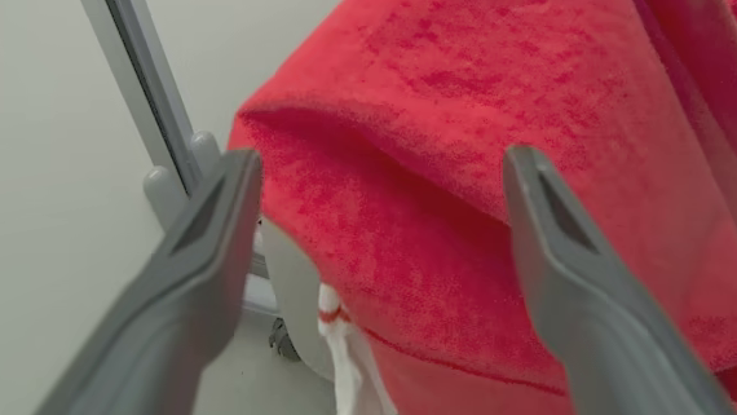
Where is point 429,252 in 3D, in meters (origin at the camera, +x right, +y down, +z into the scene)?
(0.013, 0.009, 0.137)

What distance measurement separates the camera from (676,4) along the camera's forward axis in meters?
0.145

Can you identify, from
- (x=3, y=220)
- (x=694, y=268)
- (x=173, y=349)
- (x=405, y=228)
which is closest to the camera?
(x=173, y=349)

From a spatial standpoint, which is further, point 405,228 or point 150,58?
point 150,58

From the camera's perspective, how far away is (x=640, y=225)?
14.7 centimetres

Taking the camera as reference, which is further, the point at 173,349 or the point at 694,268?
the point at 694,268

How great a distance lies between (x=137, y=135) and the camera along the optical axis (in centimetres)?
74.0

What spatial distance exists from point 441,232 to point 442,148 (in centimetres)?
2.1

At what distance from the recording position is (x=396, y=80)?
127mm

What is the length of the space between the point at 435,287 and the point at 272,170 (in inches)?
1.67

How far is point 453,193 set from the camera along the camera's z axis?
128 mm

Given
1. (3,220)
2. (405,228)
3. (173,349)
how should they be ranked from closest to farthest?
(173,349) → (405,228) → (3,220)

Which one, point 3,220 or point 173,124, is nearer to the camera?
point 3,220

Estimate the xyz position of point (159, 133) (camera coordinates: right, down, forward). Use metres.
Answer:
(-0.251, -0.090, 0.767)

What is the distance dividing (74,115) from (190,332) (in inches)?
26.14

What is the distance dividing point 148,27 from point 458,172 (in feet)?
2.241

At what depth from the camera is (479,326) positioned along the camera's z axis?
0.139m

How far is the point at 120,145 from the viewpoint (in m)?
0.725

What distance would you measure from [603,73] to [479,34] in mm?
29

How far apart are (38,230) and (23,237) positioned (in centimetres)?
1.5

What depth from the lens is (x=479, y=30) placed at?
5.08 inches

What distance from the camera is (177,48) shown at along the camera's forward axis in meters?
0.759

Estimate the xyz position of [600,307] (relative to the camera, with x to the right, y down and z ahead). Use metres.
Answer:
(0.026, 0.011, 0.073)
